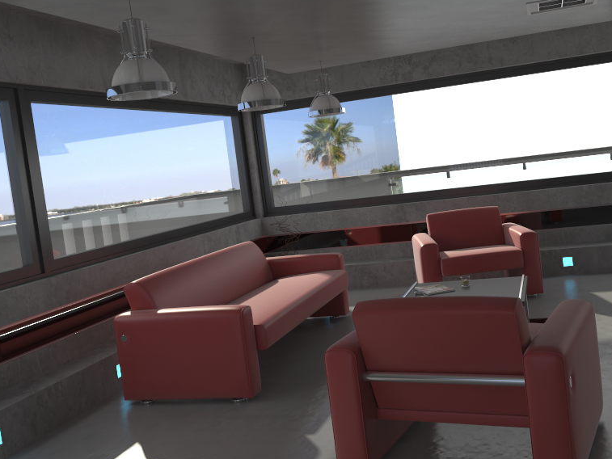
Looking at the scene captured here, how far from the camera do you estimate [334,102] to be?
7313mm

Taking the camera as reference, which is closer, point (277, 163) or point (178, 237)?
point (178, 237)

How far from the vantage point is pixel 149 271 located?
6.89 m

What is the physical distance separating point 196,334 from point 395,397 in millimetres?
1875

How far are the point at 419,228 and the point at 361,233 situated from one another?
74 cm

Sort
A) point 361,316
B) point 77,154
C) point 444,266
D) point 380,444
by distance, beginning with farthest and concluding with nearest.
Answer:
point 444,266
point 77,154
point 380,444
point 361,316

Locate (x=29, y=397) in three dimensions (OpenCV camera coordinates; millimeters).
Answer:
(-1812, 1099, 4781)

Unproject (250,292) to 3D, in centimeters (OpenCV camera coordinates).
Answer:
(-51, 58, 661)

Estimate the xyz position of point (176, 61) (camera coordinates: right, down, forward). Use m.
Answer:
(-1.39, -1.81, 7.74)

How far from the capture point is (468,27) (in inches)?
253

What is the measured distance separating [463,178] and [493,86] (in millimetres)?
1165

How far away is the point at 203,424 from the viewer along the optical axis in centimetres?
468

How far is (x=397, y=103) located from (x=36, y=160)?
15.7ft

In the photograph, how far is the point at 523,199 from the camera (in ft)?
27.8

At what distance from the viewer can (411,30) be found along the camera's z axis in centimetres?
620

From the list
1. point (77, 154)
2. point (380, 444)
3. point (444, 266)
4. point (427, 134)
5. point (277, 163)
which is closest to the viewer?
point (380, 444)

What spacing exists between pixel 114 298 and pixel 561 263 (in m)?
4.90

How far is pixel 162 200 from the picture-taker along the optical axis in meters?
7.50

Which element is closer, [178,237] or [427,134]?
[178,237]

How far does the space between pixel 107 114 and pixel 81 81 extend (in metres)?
0.61

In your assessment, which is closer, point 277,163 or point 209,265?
point 209,265

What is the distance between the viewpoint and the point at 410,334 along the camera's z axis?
3.38m

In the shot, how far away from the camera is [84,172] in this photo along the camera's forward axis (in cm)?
630
